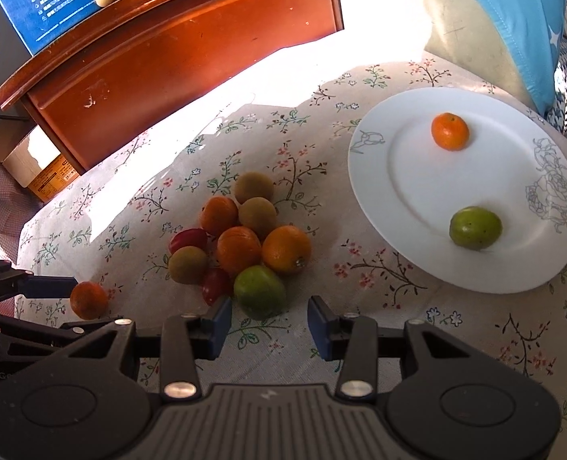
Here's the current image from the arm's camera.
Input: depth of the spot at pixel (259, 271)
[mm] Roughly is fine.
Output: 170
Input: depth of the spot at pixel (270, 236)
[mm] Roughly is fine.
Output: 182
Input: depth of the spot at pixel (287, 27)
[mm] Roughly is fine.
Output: 349
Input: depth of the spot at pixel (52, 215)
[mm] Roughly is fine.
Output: 296
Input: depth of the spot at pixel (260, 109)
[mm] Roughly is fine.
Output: 305
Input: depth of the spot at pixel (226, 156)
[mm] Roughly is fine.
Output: 272
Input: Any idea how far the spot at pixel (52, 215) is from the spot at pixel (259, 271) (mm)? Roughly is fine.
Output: 309
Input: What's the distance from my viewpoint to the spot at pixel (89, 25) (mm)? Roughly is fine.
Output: 208
